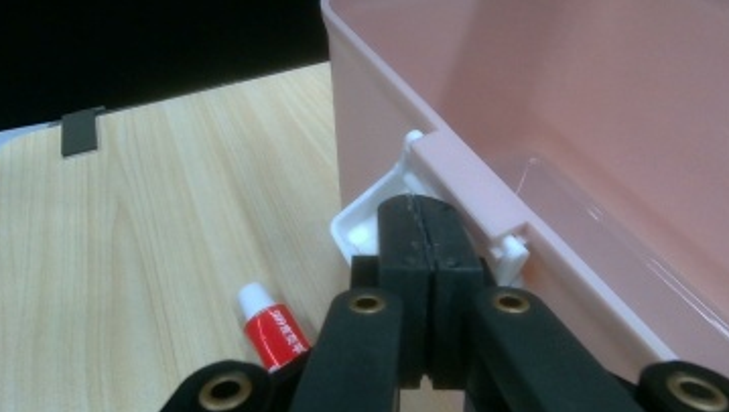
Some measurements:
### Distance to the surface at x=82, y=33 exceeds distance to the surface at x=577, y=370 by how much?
15.9 inches

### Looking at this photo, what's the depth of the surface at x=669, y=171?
8.5 inches

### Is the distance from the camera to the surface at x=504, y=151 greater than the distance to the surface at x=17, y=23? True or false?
false

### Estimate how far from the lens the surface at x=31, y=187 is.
10.5 inches

